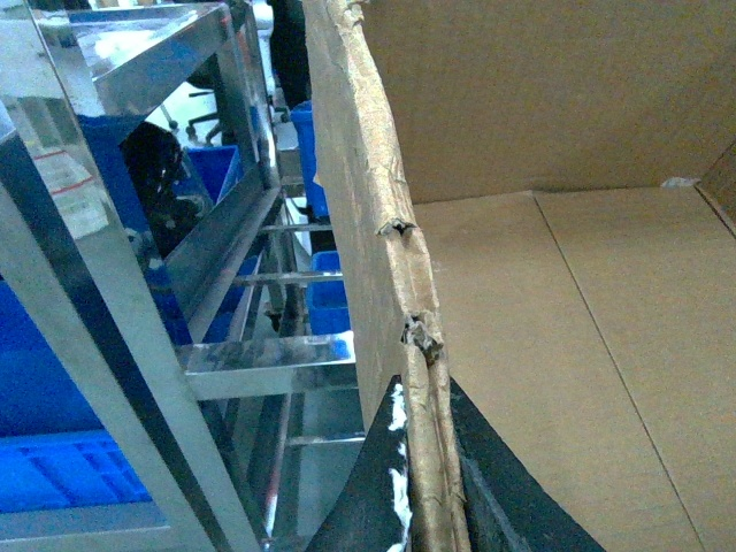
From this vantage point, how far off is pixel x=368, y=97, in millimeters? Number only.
120
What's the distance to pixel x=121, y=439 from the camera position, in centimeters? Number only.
42
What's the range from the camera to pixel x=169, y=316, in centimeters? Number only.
36
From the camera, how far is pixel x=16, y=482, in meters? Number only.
0.54
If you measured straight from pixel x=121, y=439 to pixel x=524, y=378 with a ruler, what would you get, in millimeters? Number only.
363
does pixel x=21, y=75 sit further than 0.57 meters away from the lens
no
